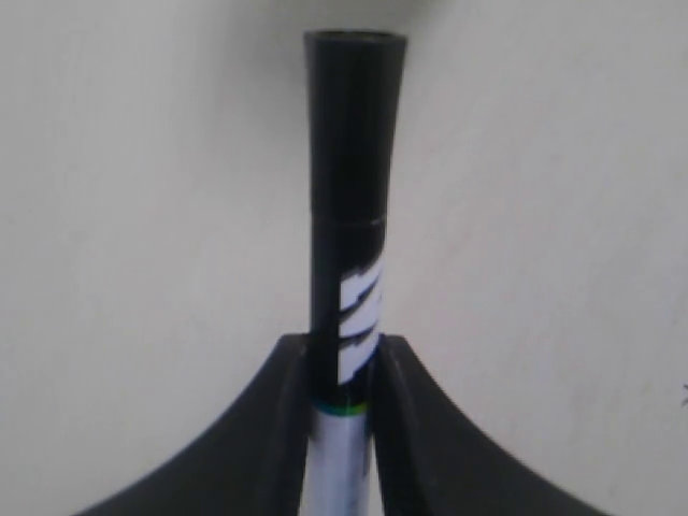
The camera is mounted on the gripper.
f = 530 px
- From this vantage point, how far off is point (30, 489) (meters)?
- 0.278 meters
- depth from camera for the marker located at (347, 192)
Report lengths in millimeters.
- 83 millimeters
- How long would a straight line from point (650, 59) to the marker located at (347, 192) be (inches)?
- 4.3 inches
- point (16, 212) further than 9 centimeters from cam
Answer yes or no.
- yes
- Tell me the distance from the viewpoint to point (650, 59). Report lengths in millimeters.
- 143 millimeters
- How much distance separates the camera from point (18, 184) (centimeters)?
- 22.2 centimeters
